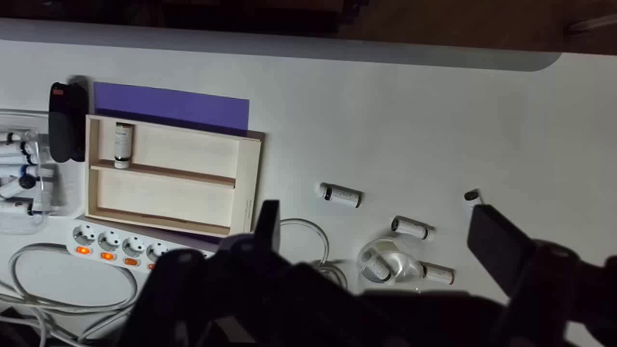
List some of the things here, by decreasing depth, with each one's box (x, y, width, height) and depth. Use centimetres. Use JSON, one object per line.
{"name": "white cable", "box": [0, 243, 137, 104], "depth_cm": 68.1}
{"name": "white marker", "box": [422, 263, 33, 22], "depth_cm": 68.0}
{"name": "clear plastic container", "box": [358, 237, 66, 55], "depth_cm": 67.6}
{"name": "white marker", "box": [362, 249, 33, 36], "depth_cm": 66.9}
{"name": "white marker", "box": [391, 217, 44, 24], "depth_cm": 65.4}
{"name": "white power strip", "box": [67, 216, 151, 56], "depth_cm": 63.5}
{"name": "white marker", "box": [318, 183, 43, 25], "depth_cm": 63.3}
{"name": "wooden tray", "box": [85, 115, 177, 122], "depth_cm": 61.9}
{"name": "white marker", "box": [0, 200, 31, 15], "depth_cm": 61.5}
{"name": "clear plastic container", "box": [0, 123, 54, 112], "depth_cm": 60.7}
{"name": "white marker", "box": [0, 175, 37, 25], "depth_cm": 60.0}
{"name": "white marker", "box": [0, 165, 54, 13], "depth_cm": 59.7}
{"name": "purple paper sheet", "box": [94, 82, 155, 49], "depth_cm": 58.8}
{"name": "white marker", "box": [0, 155, 38, 10], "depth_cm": 58.7}
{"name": "white marker", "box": [0, 141, 36, 16], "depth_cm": 58.1}
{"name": "white marker", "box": [0, 131, 26, 13], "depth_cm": 57.4}

